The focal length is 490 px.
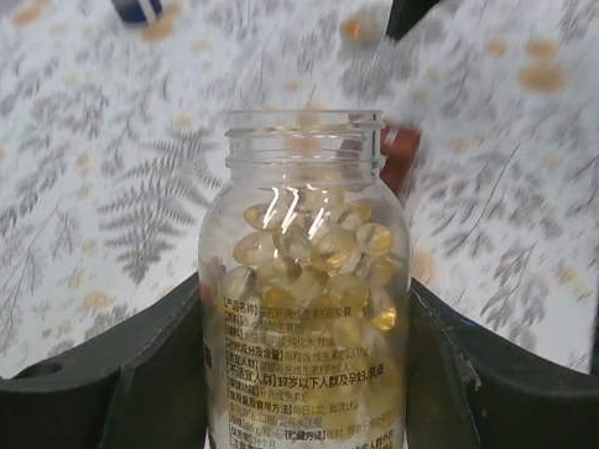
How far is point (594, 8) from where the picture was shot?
0.452m

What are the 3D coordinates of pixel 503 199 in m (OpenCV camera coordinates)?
(0.148, -0.018, 0.348)

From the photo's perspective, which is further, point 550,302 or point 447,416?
point 550,302

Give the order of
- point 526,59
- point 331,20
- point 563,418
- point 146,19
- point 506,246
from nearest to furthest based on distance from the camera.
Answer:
point 563,418 → point 506,246 → point 526,59 → point 331,20 → point 146,19

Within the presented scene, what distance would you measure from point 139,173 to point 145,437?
14.53 inches

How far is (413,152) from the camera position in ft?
1.185

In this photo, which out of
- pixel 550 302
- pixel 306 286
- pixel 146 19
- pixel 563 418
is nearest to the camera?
pixel 563 418

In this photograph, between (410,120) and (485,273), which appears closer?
(485,273)

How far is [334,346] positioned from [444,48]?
0.422 meters

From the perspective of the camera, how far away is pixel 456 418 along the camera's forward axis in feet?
0.265

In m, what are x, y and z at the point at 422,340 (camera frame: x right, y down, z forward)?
(0.027, 0.025, 0.104)

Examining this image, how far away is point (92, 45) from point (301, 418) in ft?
1.855

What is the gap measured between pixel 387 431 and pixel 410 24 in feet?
0.815

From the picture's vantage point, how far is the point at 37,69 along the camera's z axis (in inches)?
21.30

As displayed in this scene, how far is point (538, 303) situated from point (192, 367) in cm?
25.8

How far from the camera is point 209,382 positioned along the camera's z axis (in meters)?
0.113

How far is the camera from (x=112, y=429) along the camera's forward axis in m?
0.067

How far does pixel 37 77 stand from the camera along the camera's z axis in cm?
53.3

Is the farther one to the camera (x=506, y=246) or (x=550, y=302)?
(x=506, y=246)

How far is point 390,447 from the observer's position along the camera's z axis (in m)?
0.111

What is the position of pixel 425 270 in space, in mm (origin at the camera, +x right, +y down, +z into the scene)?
(85, 31, 326)

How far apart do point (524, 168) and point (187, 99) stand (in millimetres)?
308

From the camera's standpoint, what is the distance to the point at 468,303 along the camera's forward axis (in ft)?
1.010
